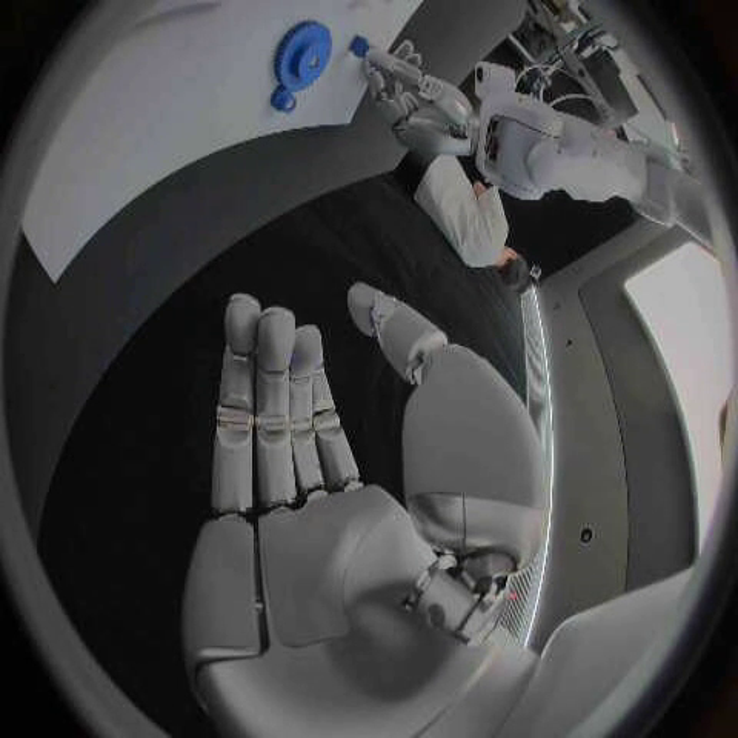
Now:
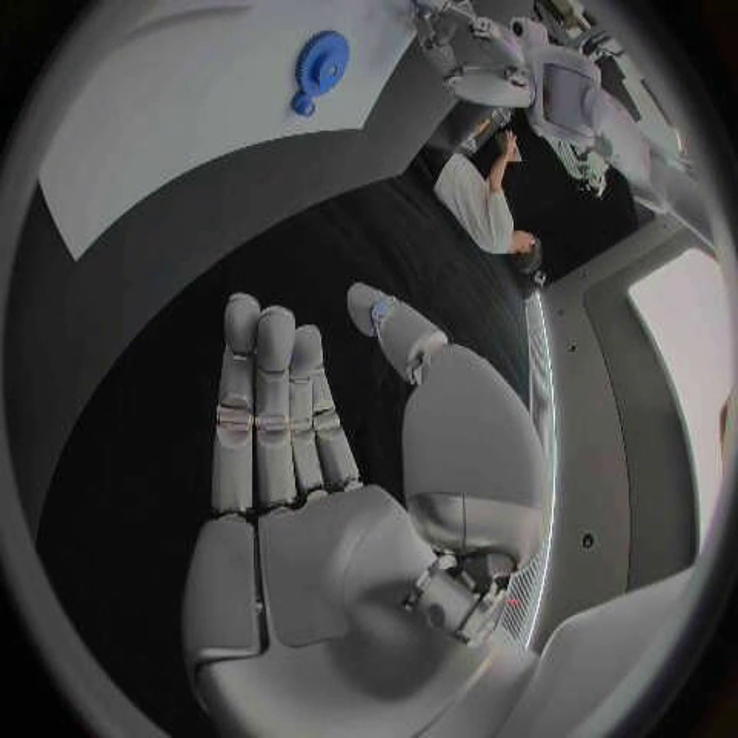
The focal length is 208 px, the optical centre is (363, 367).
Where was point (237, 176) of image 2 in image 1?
[223, 175]
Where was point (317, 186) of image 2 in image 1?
[307, 184]
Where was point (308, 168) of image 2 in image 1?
[297, 165]
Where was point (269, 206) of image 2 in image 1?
[258, 205]
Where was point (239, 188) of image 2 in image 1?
[225, 187]
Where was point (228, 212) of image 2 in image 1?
[215, 212]
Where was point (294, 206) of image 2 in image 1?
[284, 204]
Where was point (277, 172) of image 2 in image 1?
[265, 171]
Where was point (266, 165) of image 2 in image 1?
[253, 163]
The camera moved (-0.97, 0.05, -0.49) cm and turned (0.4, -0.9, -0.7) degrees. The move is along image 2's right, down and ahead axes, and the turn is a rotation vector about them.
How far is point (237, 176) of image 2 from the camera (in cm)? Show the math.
In image 1: (223, 175)
Lens distortion: too large to triangulate
Estimated depth ~ 17.5 cm
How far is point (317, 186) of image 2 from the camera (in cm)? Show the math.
In image 1: (307, 184)
Lens distortion: too large to triangulate
Estimated depth ~ 34.0 cm
